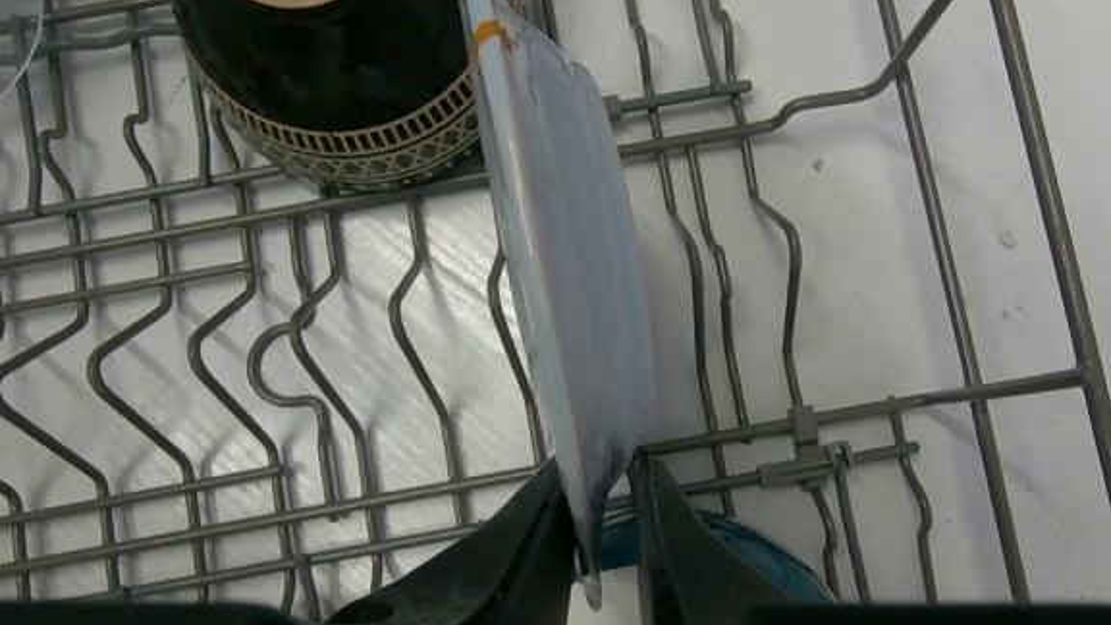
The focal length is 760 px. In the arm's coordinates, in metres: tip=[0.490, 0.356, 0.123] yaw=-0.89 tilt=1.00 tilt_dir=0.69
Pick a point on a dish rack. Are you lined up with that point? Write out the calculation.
Dish rack: pixel (213, 317)
Going straight down, the gripper lands at: (605, 474)
Error right in the image ≈ -0.140 m
Error up in the image ≈ 0.051 m
Image right, in the arm's axes = (cos(yaw), sin(yaw)) = (cos(-0.89), sin(-0.89)) = (0.629, -0.777)
Image up, in the arm's axes = (-sin(yaw), cos(yaw)) = (0.777, 0.629)
Move = error right × image right + error up × image up = -0.140 × (0.629, -0.777) + 0.051 × (0.777, 0.629) = (-0.048, 0.141) m
Target = tip + move = (0.490, 0.356) + (-0.048, 0.141) = (0.442, 0.497) m
Length of the move = √((-0.048)² + 0.141²) = 0.149 m
Lined up (within 0.02 m)? 0.149 ≥ 0.02, so no
